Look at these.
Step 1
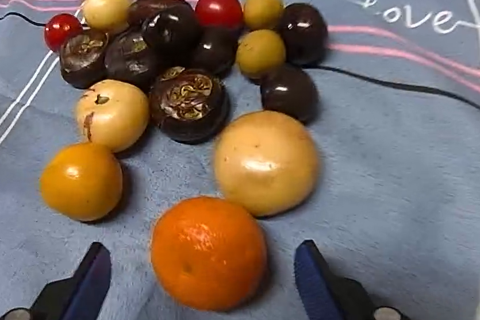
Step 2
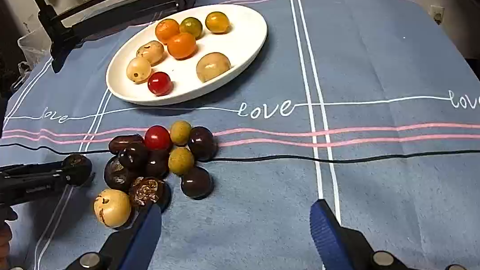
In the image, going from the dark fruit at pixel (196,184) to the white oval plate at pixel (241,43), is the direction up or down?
Up.
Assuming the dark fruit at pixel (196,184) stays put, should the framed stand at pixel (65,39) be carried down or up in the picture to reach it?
Down.
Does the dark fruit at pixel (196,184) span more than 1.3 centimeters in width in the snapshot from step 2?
Yep.
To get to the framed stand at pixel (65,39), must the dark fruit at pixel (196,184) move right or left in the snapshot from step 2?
Left.
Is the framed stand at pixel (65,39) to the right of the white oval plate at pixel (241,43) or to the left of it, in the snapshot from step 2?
Left.
